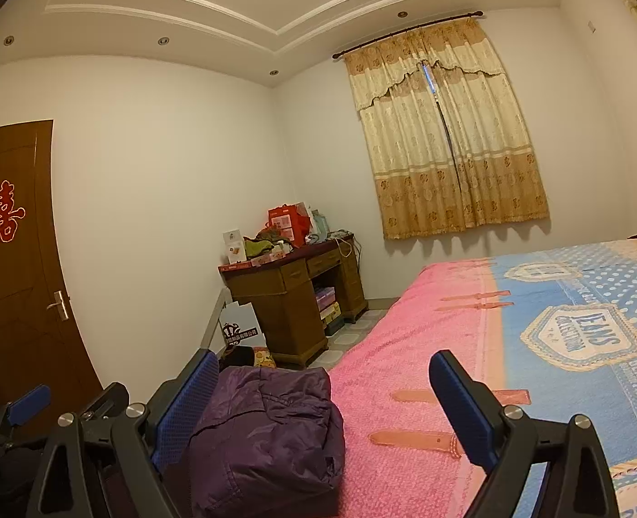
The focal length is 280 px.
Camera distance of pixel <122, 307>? Roughly 129.8 cm.
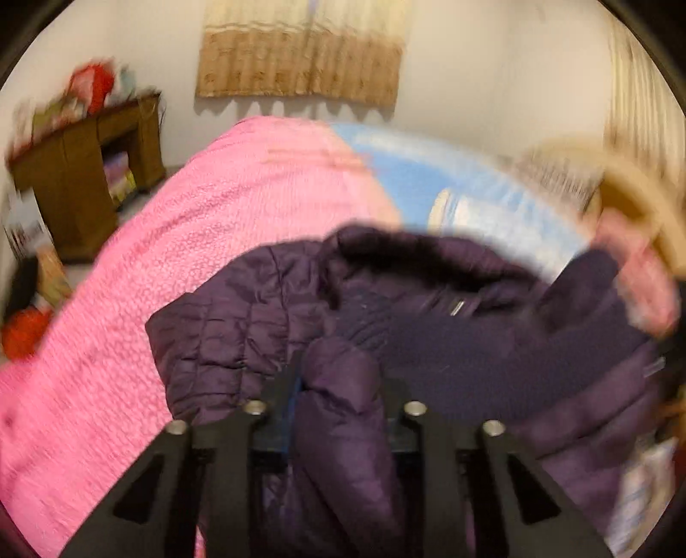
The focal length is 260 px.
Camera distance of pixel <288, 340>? Roughly 17.6 cm.
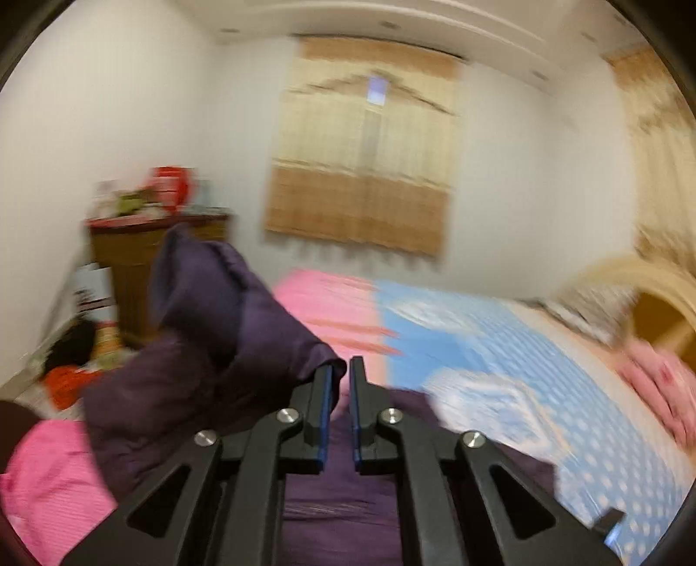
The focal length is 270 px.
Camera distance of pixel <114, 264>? Roughly 105.9 cm.
